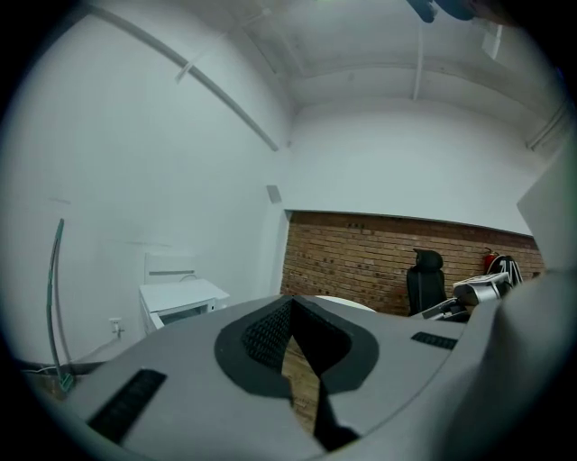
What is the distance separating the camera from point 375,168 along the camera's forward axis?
3.722 ft

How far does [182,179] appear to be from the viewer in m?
0.69

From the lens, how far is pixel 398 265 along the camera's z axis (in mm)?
1083

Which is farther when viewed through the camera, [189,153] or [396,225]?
[396,225]

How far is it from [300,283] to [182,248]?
1212mm

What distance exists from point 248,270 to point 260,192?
81.0 cm

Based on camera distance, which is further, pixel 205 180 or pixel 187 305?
pixel 205 180

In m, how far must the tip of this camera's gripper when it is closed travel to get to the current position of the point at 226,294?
0.78

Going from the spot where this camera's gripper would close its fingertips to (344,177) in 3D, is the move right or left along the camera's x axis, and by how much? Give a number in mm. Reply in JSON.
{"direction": "right", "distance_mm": 535}

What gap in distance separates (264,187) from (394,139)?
4.902 feet

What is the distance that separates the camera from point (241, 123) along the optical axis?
0.99 m

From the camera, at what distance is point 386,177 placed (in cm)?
108.5

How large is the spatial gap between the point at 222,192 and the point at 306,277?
47.45 inches

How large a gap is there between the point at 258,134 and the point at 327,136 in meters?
0.80

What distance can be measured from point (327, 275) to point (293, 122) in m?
2.07

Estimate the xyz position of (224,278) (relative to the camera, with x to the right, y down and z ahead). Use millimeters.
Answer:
(-564, 422, 1052)

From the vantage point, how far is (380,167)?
111.3 cm

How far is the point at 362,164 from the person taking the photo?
1.19 meters

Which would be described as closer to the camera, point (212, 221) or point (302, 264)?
point (212, 221)

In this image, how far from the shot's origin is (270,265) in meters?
1.45

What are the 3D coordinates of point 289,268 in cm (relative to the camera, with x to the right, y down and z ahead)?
(-0.7, 47.1, 157.3)

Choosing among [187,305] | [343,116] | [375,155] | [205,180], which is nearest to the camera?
[187,305]

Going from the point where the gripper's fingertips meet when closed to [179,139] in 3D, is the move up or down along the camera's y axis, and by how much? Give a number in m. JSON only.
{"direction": "up", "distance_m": 0.614}

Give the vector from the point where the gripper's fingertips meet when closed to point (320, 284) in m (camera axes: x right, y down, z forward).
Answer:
(0.317, 0.552, 1.282)

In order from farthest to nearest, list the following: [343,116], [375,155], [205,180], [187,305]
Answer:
[343,116], [375,155], [205,180], [187,305]

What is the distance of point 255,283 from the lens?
4.690ft

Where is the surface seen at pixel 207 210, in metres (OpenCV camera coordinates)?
(-0.590, -0.136, 0.881)
